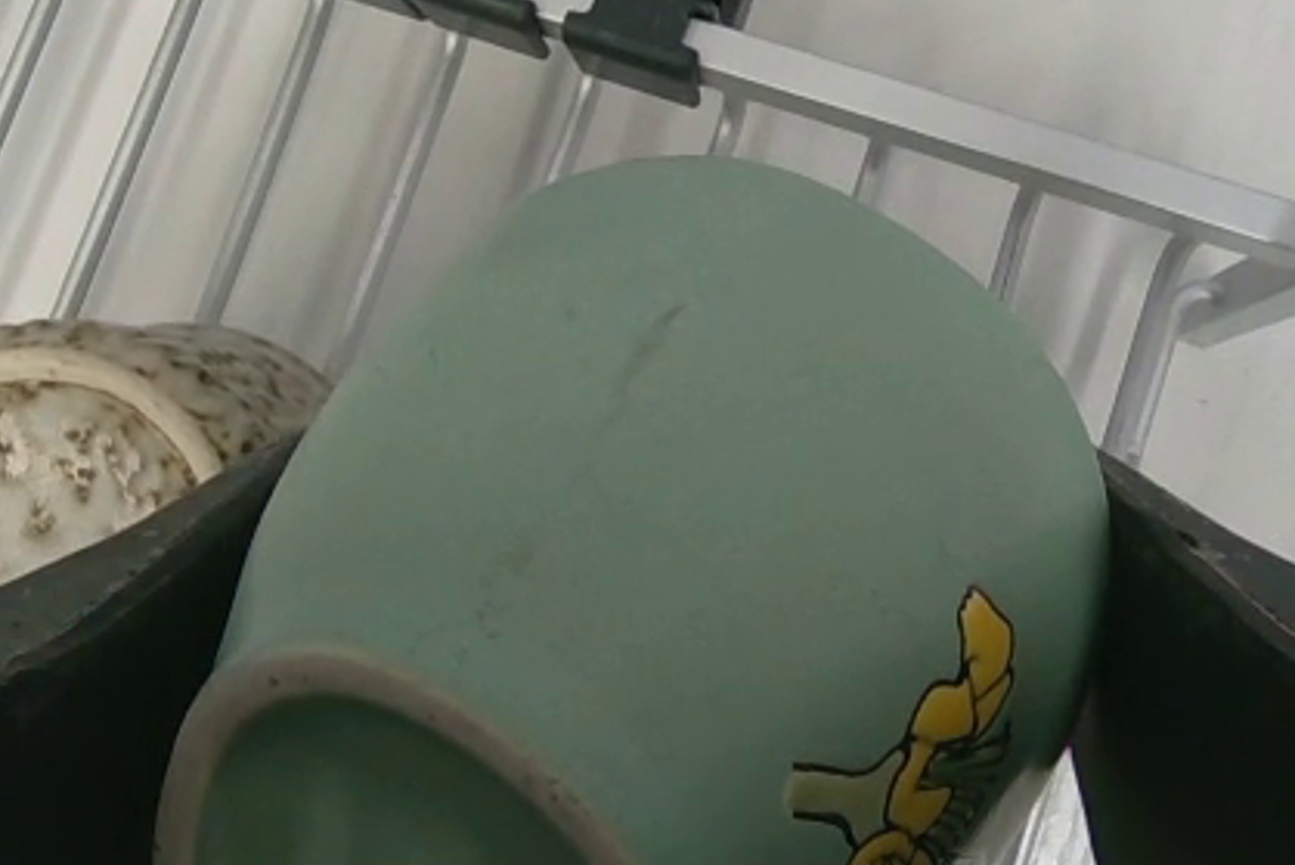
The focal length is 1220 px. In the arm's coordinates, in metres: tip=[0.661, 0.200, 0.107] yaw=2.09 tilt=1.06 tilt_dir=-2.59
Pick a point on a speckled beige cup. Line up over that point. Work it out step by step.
Speckled beige cup: pixel (26, 441)
Spot straight below the gripper: (688, 463)
Error right in the image: about -0.084 m
Error up in the image: about 0.003 m
Image right, in the arm's axes = (cos(yaw), sin(yaw)) = (cos(2.09), sin(2.09)) = (-0.496, 0.868)
Image up, in the arm's axes = (-sin(yaw), cos(yaw)) = (-0.868, -0.496)
Move = error right * image right + error up * image up = -0.084 * (-0.496, 0.868) + 0.003 * (-0.868, -0.496) = (0.039, -0.074) m
Target = tip + move = (0.661, 0.200) + (0.039, -0.074) = (0.700, 0.126) m
Distance to move = sqrt(0.039^2 + (-0.074)^2) = 0.084 m
Already lined up (within 0.02 m)? 0.084 >= 0.02, so no
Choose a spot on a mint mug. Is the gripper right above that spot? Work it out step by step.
Mint mug: pixel (652, 652)
Spot straight below the gripper: (688, 463)
Error right in the image: about 0.002 m
Error up in the image: about -0.016 m
Image right, in the arm's axes = (cos(yaw), sin(yaw)) = (cos(2.09), sin(2.09)) = (-0.496, 0.868)
Image up, in the arm's axes = (-sin(yaw), cos(yaw)) = (-0.868, -0.496)
Move = error right * image right + error up * image up = 0.002 * (-0.496, 0.868) + (-0.016) * (-0.868, -0.496) = (0.013, 0.010) m
Target = tip + move = (0.661, 0.200) + (0.013, 0.010) = (0.674, 0.210) m
Distance to move = sqrt(0.013^2 + 0.010^2) = 0.016 m
Lined up (within 0.02 m)? 0.016 < 0.02, so yes
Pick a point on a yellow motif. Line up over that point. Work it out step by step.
Yellow motif: pixel (899, 813)
Spot straight below the gripper: (688, 463)
Error right in the image: about 0.019 m
Error up in the image: about -0.028 m
Image right, in the arm's axes = (cos(yaw), sin(yaw)) = (cos(2.09), sin(2.09)) = (-0.496, 0.868)
Image up, in the arm's axes = (-sin(yaw), cos(yaw)) = (-0.868, -0.496)
Move = error right * image right + error up * image up = 0.019 * (-0.496, 0.868) + (-0.028) * (-0.868, -0.496) = (0.015, 0.030) m
Target = tip + move = (0.661, 0.200) + (0.015, 0.030) = (0.676, 0.230) m
Distance to move = sqrt(0.015^2 + 0.030^2) = 0.034 m
Already lined up (within 0.02 m)? 0.034 >= 0.02, so no
